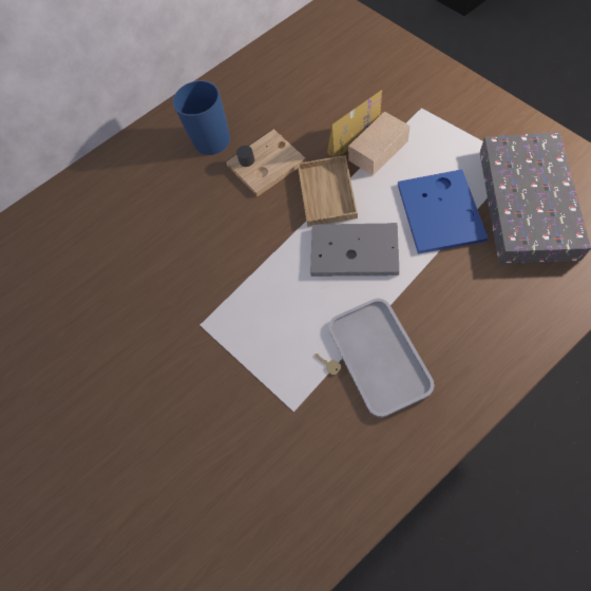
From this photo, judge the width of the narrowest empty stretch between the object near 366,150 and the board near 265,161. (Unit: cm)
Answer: ~8.7 cm
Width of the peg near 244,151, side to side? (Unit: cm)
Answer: ~3.3 cm
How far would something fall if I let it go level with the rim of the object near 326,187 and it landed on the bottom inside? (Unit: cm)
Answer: ~1.5 cm
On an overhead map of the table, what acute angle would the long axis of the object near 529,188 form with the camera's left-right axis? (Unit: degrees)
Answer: ~89 degrees
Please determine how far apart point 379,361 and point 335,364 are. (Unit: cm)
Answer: ~7.3 cm
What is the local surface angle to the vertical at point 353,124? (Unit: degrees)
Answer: ~0 degrees
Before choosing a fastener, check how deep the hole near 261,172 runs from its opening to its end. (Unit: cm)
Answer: ~0.8 cm
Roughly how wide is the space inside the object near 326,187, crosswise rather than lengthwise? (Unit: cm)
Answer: ~9.1 cm
